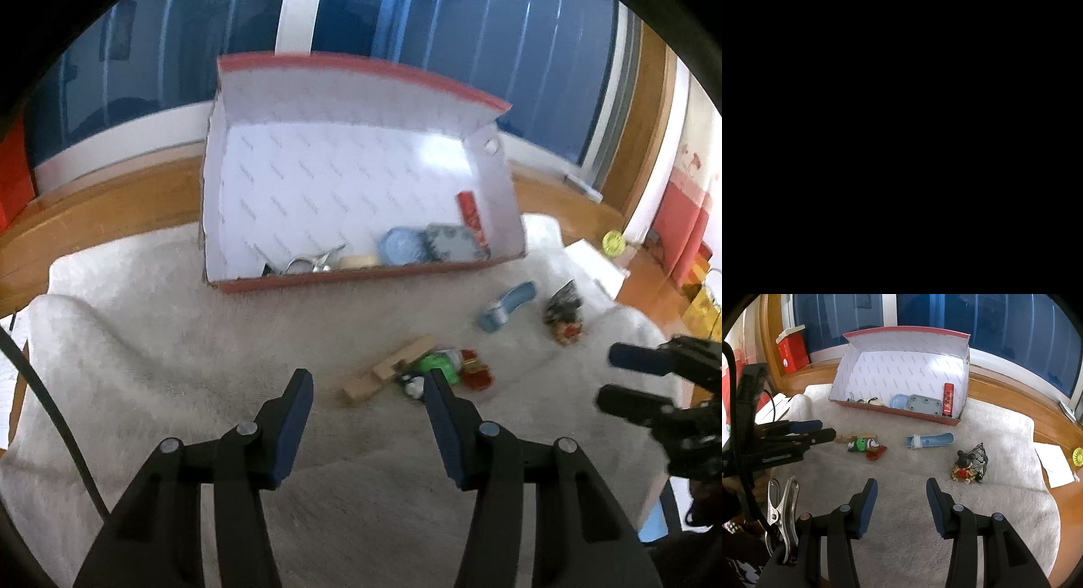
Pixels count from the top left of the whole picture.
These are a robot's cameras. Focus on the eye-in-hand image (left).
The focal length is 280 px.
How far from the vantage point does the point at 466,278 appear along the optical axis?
0.247 metres

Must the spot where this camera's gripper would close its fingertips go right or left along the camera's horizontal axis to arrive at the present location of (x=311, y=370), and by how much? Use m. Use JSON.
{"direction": "left", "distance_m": 0.032}

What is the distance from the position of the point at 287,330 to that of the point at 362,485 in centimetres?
10.8

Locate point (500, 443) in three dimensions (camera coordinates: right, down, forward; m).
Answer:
(0.039, 0.041, 0.067)

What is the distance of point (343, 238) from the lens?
226 millimetres

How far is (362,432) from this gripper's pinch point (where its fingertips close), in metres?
0.036

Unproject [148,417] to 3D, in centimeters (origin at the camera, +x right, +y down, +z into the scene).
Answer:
(-12.6, 6.7, 11.3)

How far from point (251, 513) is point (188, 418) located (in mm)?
107

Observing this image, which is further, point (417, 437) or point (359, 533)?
point (417, 437)

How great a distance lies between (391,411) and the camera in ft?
0.488

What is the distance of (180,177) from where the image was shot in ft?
0.620

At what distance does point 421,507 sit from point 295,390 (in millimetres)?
79

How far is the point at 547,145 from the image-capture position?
1.331 feet

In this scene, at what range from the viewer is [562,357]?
0.598 feet

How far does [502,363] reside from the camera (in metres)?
0.185

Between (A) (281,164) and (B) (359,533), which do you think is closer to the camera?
(B) (359,533)

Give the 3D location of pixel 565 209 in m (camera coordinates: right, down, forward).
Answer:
(0.365, -0.170, 0.388)

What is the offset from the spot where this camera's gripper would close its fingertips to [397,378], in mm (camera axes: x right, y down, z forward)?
(19, 12, 33)

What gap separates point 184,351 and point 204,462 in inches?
4.50

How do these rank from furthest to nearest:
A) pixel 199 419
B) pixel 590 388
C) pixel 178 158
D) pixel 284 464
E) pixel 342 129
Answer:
1. pixel 342 129
2. pixel 178 158
3. pixel 590 388
4. pixel 199 419
5. pixel 284 464

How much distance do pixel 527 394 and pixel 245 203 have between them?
25.4 cm

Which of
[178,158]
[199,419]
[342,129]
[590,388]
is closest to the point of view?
[199,419]

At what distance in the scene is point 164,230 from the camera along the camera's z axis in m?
0.210

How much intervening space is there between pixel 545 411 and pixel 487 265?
0.144 m

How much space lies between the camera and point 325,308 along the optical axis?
0.195 metres

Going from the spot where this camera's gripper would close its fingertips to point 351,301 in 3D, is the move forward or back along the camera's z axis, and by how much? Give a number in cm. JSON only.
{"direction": "forward", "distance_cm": 7.3}

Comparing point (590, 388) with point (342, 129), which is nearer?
point (590, 388)
